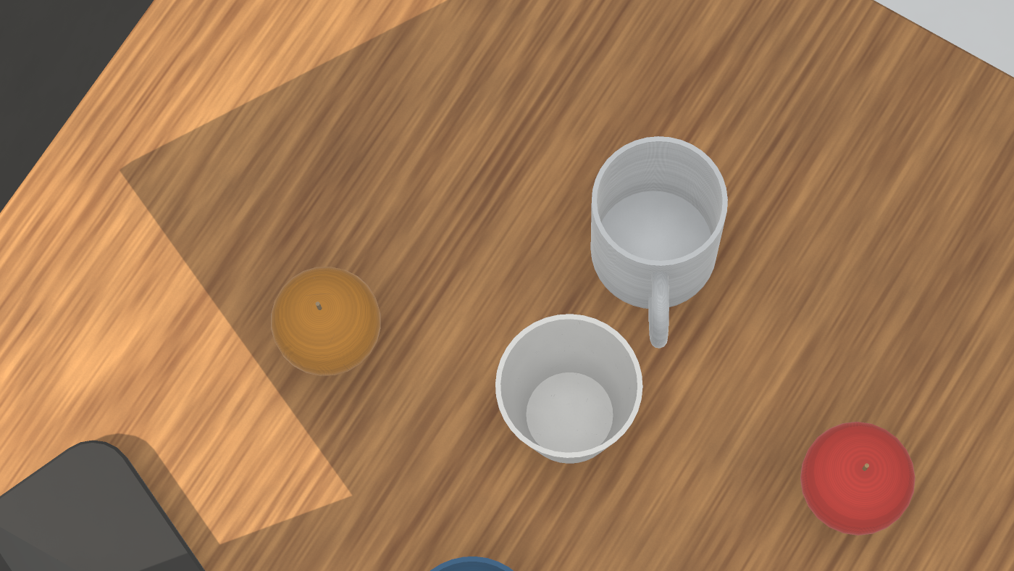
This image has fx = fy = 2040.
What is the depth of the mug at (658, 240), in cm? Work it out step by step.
True size ~ 7.8 cm
Endpoints: (591, 225), (716, 254)
Apparent size = sqrt((716 - 591)**2 + (254 - 225)**2) = 128 px
Distance = focal length * true size / apparent size = 2040 * 7.8 / 128 = 124.3 cm
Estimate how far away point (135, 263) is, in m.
1.29
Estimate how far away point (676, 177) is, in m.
1.25
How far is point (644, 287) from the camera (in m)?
1.22
